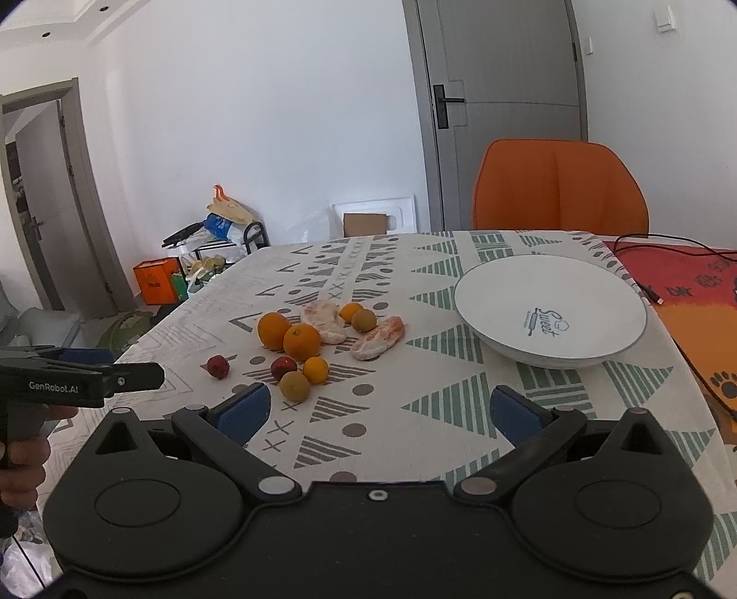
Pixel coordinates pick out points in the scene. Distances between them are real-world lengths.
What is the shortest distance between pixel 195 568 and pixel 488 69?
1859 millimetres

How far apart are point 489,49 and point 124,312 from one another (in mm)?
3188

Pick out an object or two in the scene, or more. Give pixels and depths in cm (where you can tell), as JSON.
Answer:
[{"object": "white bowl", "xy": [507, 295], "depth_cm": 37.6}, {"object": "red mat", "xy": [691, 281]}]

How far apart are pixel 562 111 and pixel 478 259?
1483mm

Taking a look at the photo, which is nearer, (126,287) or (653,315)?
(653,315)

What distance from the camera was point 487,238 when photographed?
568 mm

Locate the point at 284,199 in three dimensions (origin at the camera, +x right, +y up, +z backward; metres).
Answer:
(-0.551, 0.616, -1.895)

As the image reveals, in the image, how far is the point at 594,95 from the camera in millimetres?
1174

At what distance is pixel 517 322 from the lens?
342 millimetres

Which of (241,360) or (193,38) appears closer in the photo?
(241,360)

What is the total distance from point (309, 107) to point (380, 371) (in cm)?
174.6

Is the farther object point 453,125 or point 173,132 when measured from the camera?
point 173,132

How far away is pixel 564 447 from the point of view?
2.68 inches

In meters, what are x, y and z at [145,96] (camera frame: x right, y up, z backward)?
(-1.608, 1.441, -1.633)

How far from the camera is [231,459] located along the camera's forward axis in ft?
0.21

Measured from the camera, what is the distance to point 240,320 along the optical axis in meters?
0.43

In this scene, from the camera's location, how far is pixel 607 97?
3.460ft

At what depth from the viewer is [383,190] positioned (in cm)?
177.0
